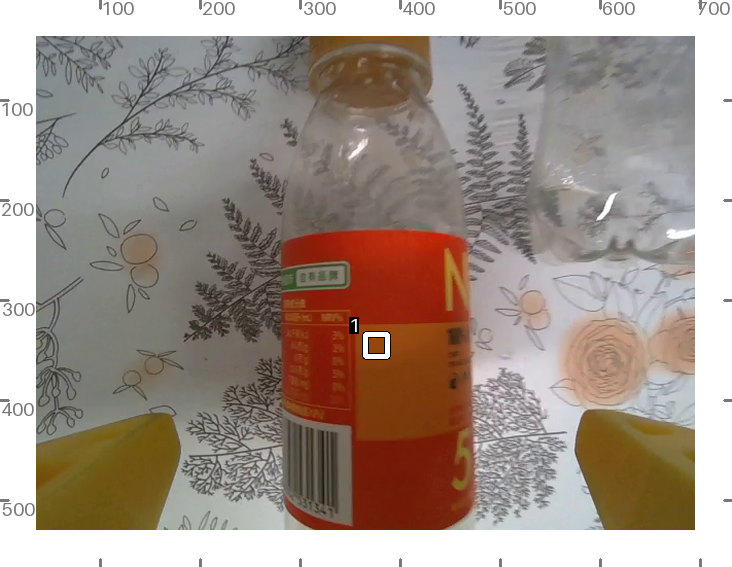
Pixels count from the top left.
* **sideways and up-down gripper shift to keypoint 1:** 0 mm to the left, 15 mm up
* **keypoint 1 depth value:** 98 mm
